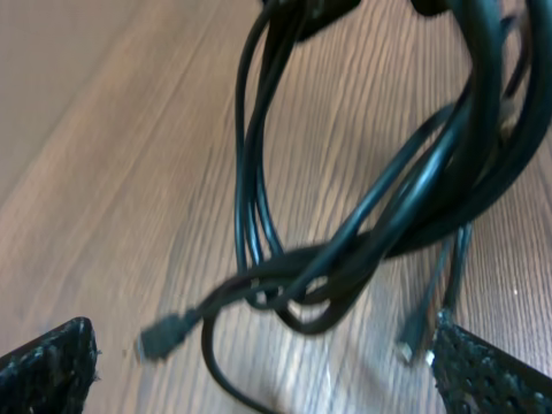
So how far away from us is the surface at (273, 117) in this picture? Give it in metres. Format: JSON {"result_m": 0.386}
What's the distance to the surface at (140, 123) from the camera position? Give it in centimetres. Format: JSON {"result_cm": 44.3}
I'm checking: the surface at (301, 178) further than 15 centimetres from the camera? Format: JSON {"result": true}
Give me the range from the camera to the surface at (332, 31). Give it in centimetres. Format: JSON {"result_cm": 43.7}
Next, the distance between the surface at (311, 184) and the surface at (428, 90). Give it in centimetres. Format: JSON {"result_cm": 14.4}
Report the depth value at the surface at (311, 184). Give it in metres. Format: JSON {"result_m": 0.326}
